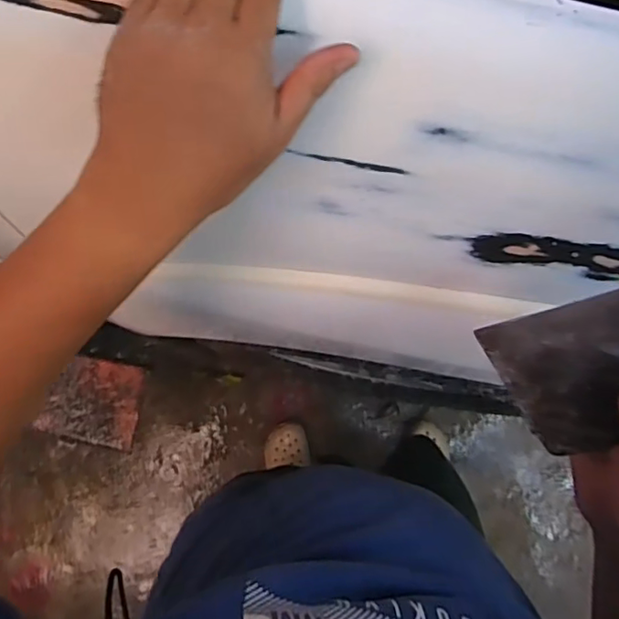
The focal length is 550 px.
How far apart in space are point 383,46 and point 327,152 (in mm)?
77

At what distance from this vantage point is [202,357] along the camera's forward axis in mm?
1546

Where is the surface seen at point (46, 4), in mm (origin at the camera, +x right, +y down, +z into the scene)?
(-145, -169, 269)

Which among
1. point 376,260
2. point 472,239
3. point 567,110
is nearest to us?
point 567,110

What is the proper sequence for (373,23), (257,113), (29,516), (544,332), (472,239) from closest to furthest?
(257,113), (373,23), (544,332), (472,239), (29,516)

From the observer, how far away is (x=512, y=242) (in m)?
0.416

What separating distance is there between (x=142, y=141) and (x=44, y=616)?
62.99 inches

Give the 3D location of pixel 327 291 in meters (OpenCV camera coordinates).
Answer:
(0.014, -0.021, 0.507)

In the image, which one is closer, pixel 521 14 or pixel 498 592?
pixel 521 14

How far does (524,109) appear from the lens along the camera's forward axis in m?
0.319

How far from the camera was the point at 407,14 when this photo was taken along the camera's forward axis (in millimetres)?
288

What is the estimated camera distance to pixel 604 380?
0.358m

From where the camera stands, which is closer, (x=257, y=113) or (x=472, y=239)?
(x=257, y=113)

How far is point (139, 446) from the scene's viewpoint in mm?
1488

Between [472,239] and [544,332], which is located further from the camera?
[472,239]

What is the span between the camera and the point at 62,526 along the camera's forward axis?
1.489 meters

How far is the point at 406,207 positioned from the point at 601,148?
122mm

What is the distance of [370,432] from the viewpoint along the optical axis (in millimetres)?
1545

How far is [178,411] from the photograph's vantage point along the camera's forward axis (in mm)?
1529

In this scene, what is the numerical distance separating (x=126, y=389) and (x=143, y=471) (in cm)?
45.0

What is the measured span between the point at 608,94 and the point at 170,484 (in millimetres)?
1420

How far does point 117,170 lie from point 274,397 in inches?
52.55

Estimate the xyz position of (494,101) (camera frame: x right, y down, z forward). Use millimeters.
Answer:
(106, -123, 315)
